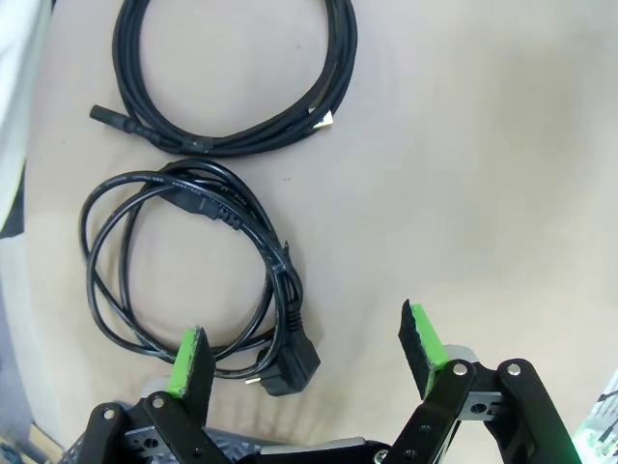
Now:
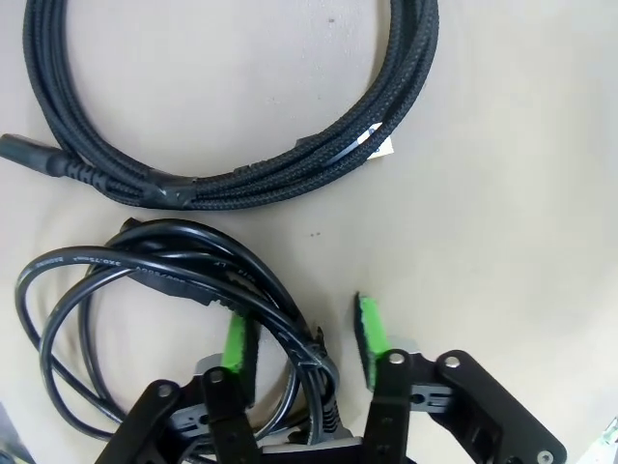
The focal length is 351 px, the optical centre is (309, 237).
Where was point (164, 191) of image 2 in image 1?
[195, 143]
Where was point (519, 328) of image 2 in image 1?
[454, 270]
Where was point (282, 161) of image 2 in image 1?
[264, 125]
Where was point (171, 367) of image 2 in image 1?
[183, 279]
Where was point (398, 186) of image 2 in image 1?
[341, 146]
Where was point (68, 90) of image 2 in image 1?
[139, 81]
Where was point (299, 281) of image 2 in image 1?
[276, 210]
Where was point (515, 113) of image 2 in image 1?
[427, 98]
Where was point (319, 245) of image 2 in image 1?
[289, 184]
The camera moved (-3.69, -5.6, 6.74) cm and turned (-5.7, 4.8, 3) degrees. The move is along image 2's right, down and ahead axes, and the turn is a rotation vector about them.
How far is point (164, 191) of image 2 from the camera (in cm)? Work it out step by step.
In image 1: (195, 143)
Lens distortion: too large to triangulate
Depth ≈ 11.9 cm
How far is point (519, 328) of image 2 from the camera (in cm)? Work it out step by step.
In image 1: (454, 270)
Lens distortion: too large to triangulate
Depth ≈ 16.8 cm
